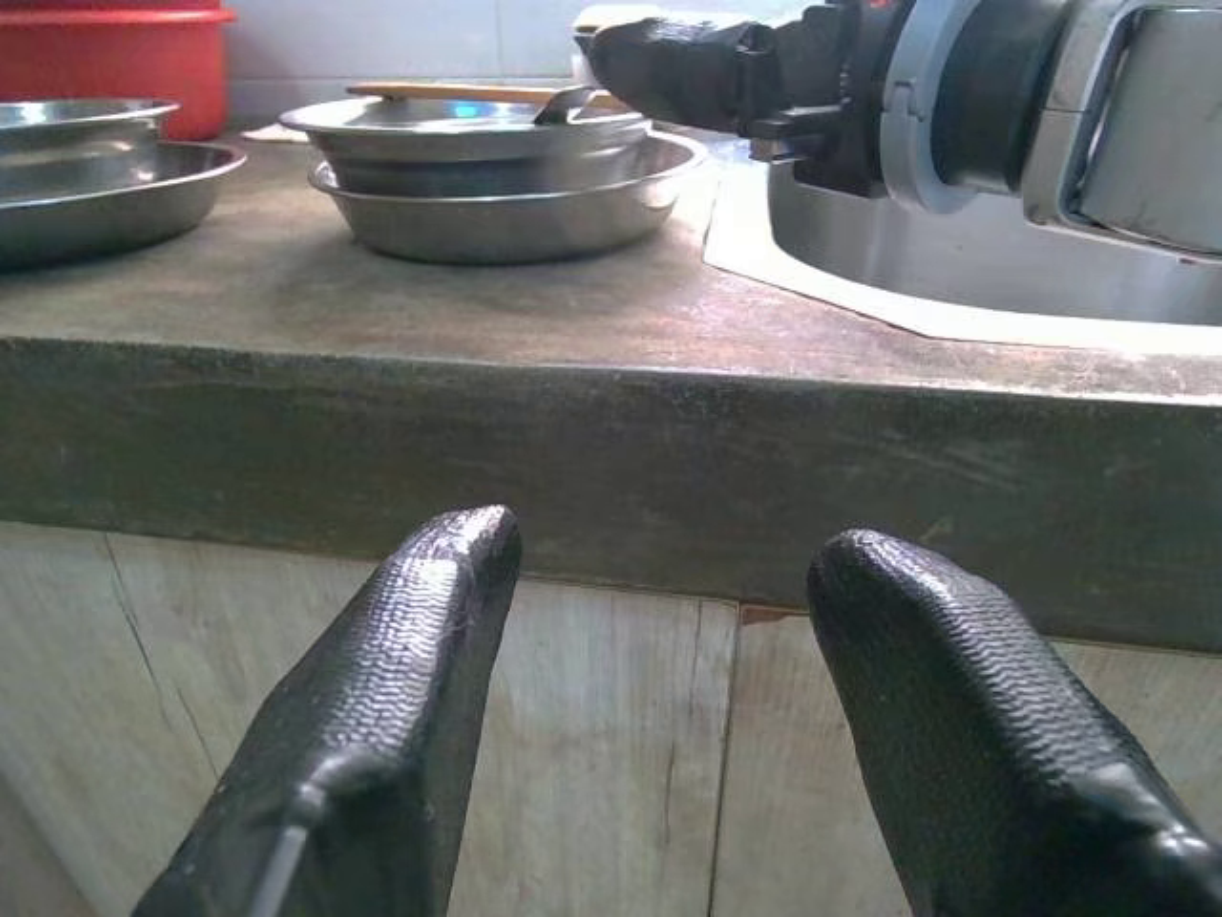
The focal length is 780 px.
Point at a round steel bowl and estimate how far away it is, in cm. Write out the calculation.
Position in the image: (562, 224)
Opposite edges: (348, 221), (681, 188)
Span in pixels = sqrt((681 - 348)^2 + (221 - 188)^2) = 335 px
Actual span: about 13.5 cm
Depth = focal length * actual span / span in pixels = 780 * 13.5 / 335 = 31.4 cm
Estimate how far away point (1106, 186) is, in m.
0.17
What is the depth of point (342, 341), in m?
0.23
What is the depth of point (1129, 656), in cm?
24.4
